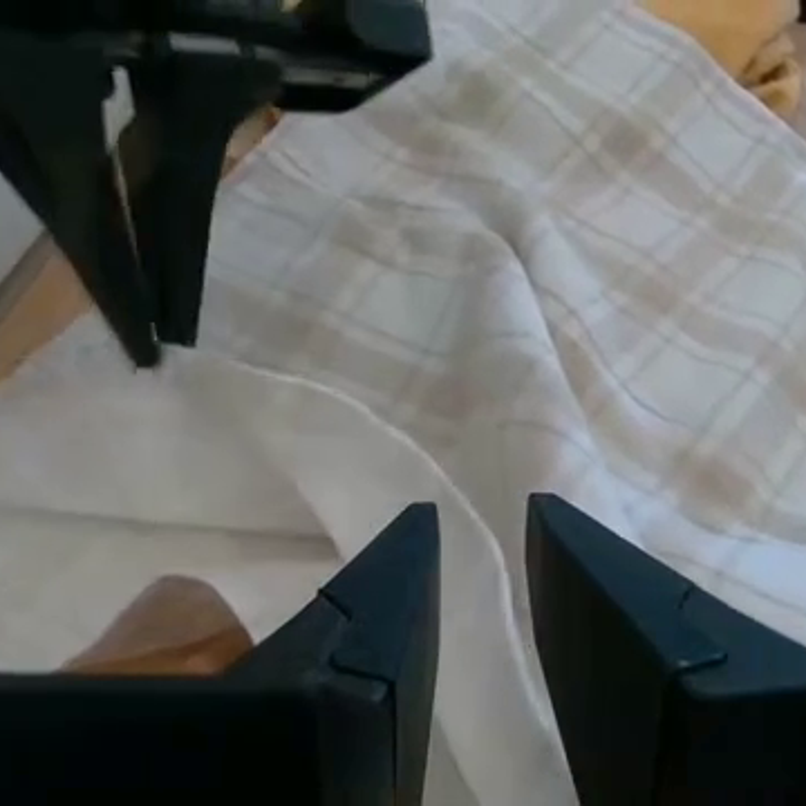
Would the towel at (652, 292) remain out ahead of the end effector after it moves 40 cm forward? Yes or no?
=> no
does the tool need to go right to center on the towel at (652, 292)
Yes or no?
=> yes
